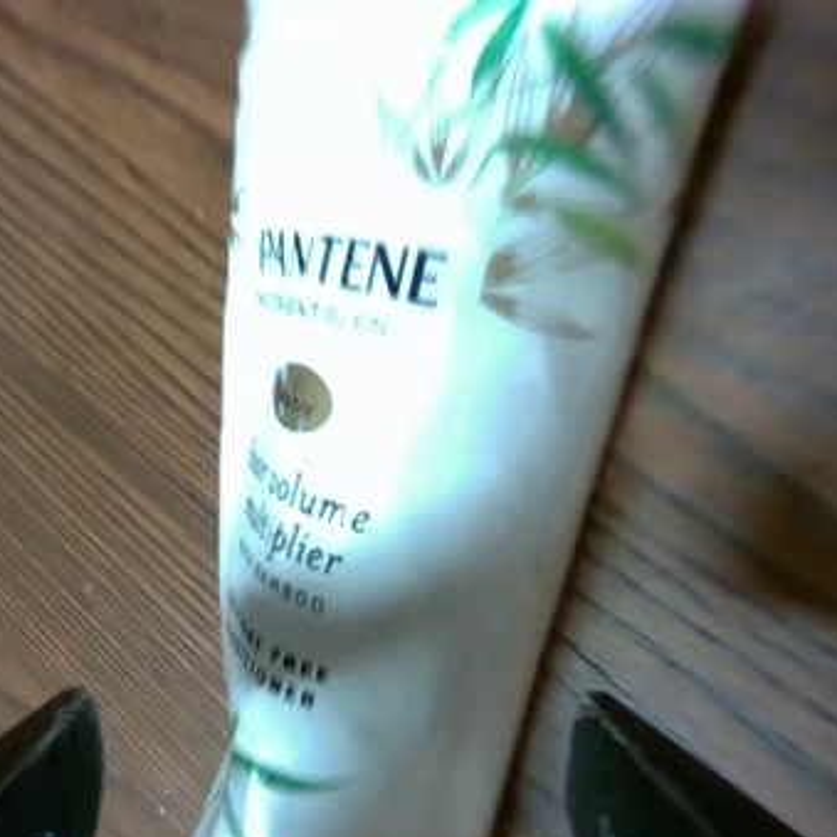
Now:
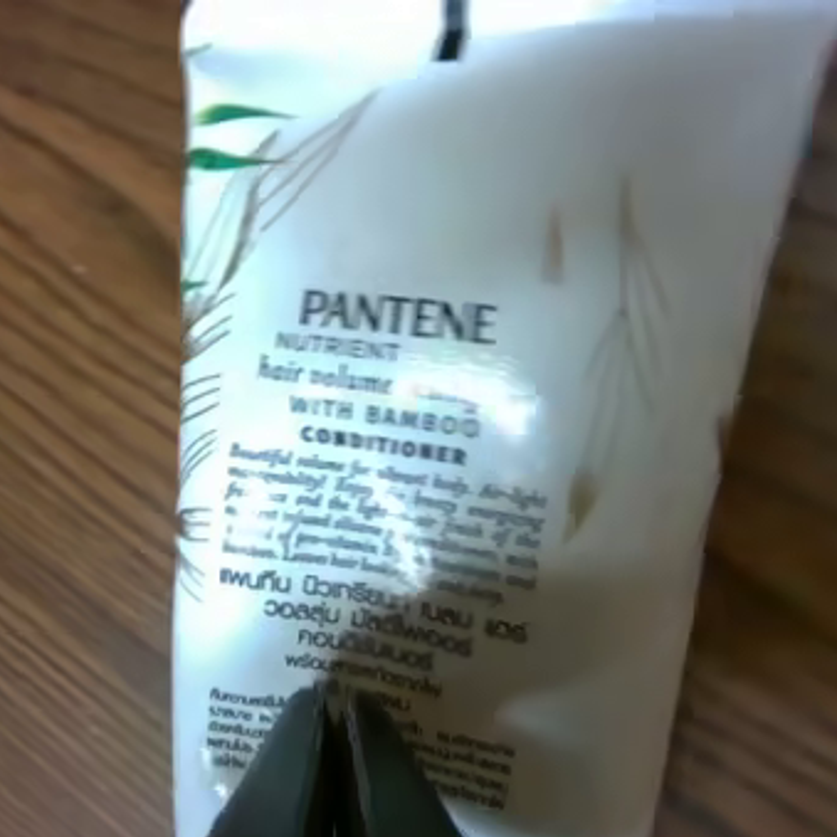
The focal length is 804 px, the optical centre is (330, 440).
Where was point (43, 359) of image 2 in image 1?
[172, 298]
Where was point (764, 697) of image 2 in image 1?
[830, 624]
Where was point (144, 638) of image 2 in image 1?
hidden
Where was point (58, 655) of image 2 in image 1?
[188, 561]
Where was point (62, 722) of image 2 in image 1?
[193, 620]
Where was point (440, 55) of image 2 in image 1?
out of view
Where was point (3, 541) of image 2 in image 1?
[144, 460]
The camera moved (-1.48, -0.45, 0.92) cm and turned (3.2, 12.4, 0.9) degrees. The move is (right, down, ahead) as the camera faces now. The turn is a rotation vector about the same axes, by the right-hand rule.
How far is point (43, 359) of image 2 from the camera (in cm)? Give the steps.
Match in image 1: (172, 298)
Lens distortion: small
With the camera's turn undone = (172, 298) rotated by (-3.2, -12.4, -0.9) degrees = (-20, 340)
Shift in x = -20 - 43 = -63 px
Pixels from centre = -20 - 330 = -350 px
Depth = (focal length * move right - pixels from centre * move ahead) / shift = (804 * (-1.48) - (-350) * 0.92) / (-63) = (-1189.92 - (-322)) / (-63) = -867.92 / (-63) = 13.8 cm
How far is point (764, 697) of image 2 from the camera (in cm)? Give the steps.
Match in image 1: (830, 624)
Lens distortion: small
With the camera's turn undone = (830, 624) rotated by (-3.2, -12.4, -0.9) degrees = (622, 645)
Shift in x = 622 - 764 = -142 px
Pixels from centre = 622 - 330 = 292 px
Depth = (focal length * move right - pixels from centre * move ahead) / shift = (804 * (-1.48) - 292 * 0.92) / (-142) = (-1189.92 - 268.64) / (-142) = -1458.56 / (-142) = 10.3 cm
